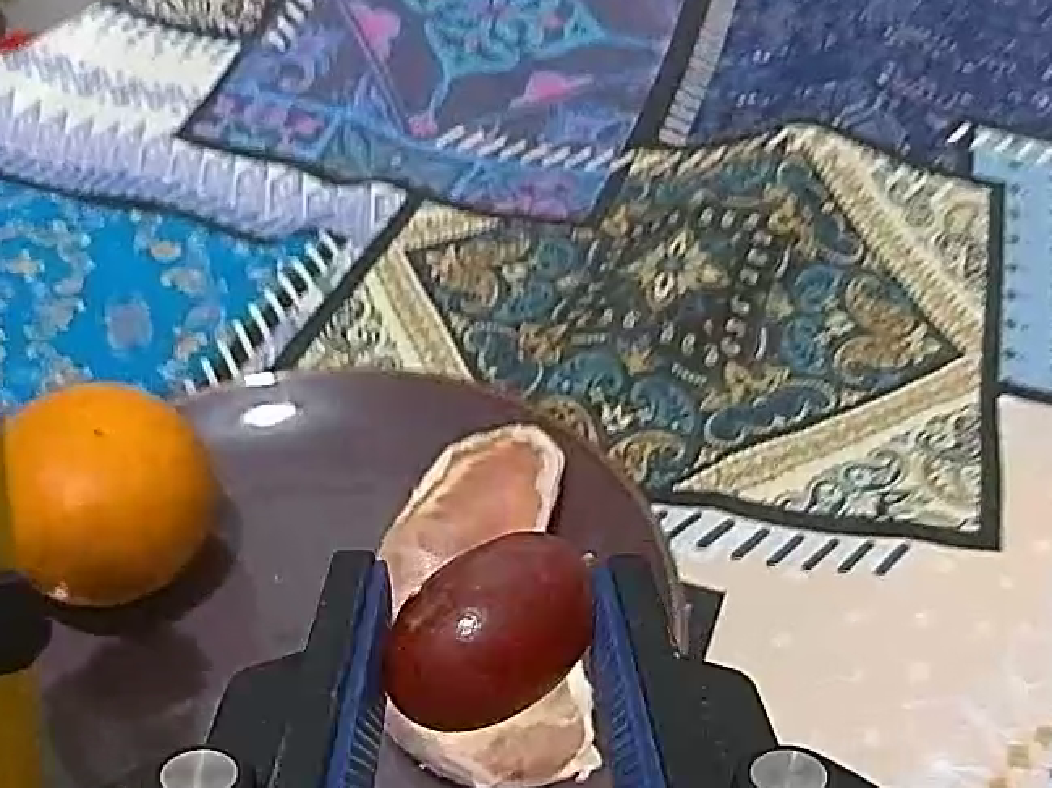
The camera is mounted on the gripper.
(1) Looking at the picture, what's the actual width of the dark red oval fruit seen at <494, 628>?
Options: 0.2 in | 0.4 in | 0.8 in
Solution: 0.8 in
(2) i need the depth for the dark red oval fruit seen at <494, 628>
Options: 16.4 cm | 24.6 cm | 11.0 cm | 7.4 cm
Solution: 11.0 cm
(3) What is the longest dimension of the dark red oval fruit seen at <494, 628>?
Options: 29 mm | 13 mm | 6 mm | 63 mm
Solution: 29 mm
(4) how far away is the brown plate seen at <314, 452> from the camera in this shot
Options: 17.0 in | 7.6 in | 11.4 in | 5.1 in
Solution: 11.4 in
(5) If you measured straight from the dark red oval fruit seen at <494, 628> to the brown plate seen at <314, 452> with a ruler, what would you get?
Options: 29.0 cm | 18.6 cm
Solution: 18.6 cm
